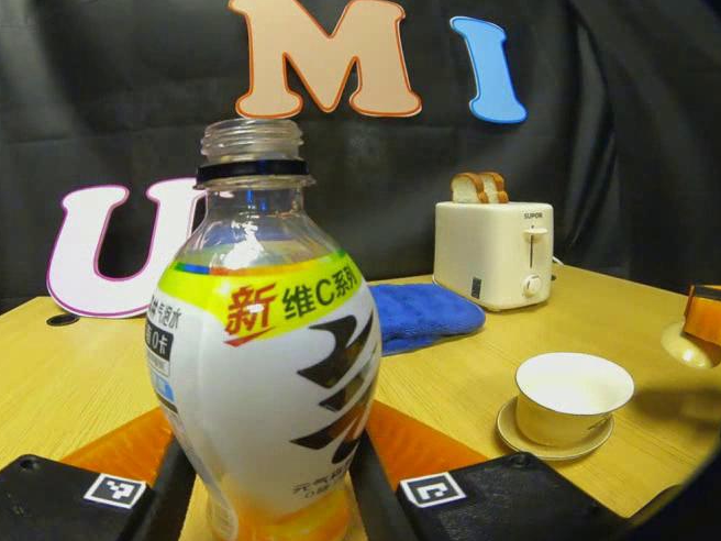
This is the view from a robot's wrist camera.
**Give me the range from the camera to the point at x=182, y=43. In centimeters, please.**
The point at x=182, y=43 sits about 41.1 centimeters away.

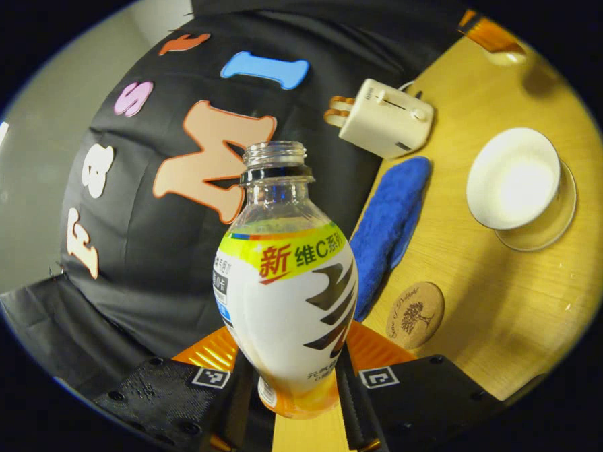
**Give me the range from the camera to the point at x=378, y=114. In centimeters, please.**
The point at x=378, y=114 sits about 31.7 centimeters away.

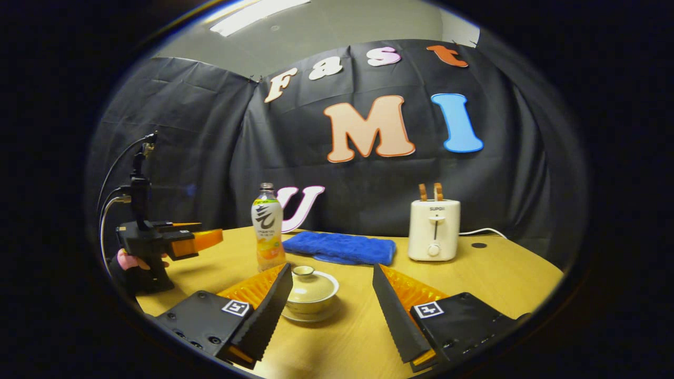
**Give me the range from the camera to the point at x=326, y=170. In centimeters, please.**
The point at x=326, y=170 sits about 79.5 centimeters away.

